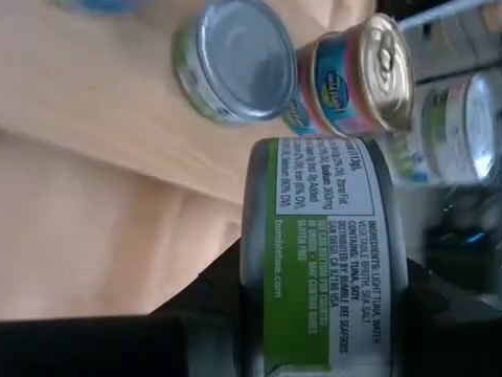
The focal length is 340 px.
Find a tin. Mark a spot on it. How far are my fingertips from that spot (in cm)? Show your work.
Where the fingertips would meet: pixel (310, 247), depth ≈ 10.9 cm
Tin: pixel (324, 263), depth ≈ 7.0 cm
Forward = object depth - fingertip depth = 7.0 - 10.9 = -3.9 cm
Right of the fingertips ≈ -0.1 cm
Down from the fingertips ≈ -0.3 cm
Straight-line distance = sqrt(forward^2 + right^2 + down^2) = sqrt((-3.9)^2 + (-0.1)^2 + (-0.3)^2) = 3.9 cm
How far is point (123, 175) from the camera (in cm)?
23.9
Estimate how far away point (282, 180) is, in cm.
8.2
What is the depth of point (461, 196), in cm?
281.4
